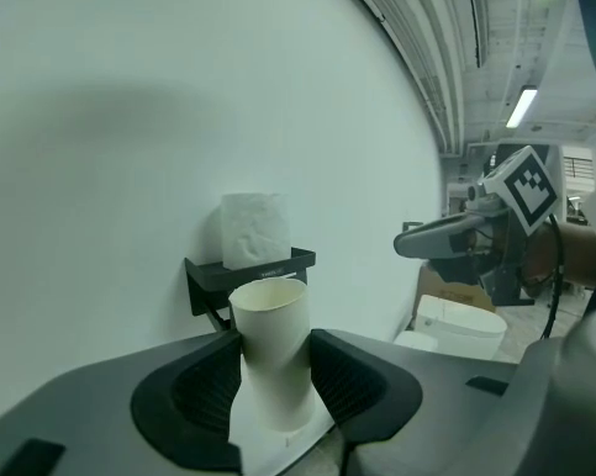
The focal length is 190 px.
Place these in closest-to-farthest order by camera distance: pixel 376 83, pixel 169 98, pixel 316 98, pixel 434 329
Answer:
pixel 169 98 < pixel 316 98 < pixel 376 83 < pixel 434 329

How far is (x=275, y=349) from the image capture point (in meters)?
0.083

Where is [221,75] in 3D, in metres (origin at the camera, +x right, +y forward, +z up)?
(-0.122, 0.245, 0.282)

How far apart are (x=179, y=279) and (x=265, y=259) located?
0.433 feet

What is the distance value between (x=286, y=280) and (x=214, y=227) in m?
0.209

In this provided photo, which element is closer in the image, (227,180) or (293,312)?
(293,312)

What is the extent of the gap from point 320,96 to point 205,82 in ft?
1.045

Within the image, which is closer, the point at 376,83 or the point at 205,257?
the point at 205,257

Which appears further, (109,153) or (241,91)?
(241,91)

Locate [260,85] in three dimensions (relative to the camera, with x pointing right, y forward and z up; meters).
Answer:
(-0.064, 0.305, 0.302)

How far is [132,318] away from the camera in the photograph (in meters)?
0.182

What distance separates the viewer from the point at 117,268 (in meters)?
0.170

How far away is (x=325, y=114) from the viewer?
0.453 m

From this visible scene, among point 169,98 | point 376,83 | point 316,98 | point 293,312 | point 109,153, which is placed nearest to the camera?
point 293,312

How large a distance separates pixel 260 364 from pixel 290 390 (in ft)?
0.082

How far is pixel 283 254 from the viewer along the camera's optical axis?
25.9 centimetres

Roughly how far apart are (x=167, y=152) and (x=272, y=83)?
0.268 m

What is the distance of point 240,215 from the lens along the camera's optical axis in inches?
9.17

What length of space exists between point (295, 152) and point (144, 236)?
326 millimetres

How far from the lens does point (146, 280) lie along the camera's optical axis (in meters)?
0.198

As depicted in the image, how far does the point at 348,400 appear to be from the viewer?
0.063 meters

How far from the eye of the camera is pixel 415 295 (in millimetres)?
1698

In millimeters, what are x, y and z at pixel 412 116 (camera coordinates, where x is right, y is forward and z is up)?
(1018, 1364, 1050)
